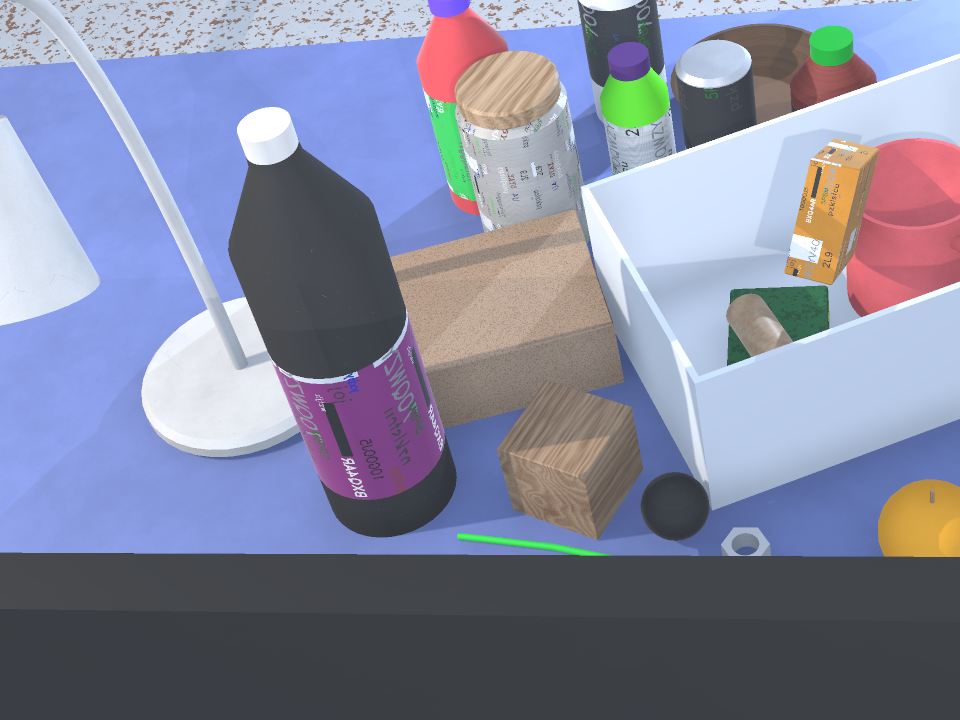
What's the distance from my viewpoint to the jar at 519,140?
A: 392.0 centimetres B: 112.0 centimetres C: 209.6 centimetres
B
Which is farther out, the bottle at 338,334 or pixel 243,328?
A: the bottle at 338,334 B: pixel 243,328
B
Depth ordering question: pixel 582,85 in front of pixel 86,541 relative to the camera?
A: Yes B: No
B
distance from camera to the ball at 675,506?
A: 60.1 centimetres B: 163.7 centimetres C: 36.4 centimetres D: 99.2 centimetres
D
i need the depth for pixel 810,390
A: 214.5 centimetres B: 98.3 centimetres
B
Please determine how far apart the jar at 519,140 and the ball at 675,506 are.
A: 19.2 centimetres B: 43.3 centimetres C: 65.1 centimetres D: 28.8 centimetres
D
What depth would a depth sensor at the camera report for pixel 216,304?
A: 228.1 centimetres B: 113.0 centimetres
B
